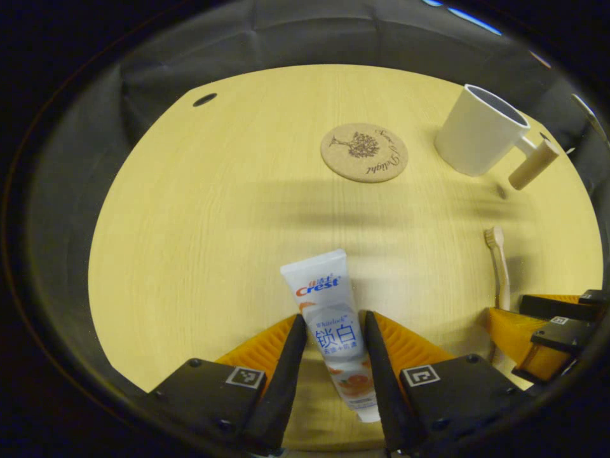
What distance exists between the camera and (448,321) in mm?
124

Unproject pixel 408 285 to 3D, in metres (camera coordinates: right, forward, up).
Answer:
(0.084, 0.143, -0.053)

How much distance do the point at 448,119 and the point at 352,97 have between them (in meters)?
0.155

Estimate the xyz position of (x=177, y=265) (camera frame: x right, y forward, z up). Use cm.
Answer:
(-13.4, 17.7, -4.2)

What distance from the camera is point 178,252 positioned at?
183 mm

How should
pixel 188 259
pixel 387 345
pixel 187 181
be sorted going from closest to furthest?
pixel 387 345, pixel 188 259, pixel 187 181

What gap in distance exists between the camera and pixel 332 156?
0.195 metres

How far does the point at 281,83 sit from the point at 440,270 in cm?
41.4

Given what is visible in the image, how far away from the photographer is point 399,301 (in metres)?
0.140

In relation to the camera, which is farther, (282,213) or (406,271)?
(282,213)

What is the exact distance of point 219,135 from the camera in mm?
238

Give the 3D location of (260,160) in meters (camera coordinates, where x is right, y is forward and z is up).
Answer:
(-0.050, 0.208, 0.085)

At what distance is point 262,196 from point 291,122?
12.7cm

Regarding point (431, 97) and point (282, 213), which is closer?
point (282, 213)

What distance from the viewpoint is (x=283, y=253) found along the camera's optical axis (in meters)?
0.167

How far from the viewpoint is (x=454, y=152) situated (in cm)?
16.1

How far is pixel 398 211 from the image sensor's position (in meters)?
0.167

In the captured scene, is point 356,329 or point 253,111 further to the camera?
point 253,111

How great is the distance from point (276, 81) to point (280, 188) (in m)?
0.297

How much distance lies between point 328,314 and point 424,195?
0.493 feet

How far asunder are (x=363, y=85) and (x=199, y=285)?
0.404 metres

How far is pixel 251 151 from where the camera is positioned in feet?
0.708

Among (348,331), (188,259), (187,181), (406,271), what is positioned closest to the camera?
(348,331)
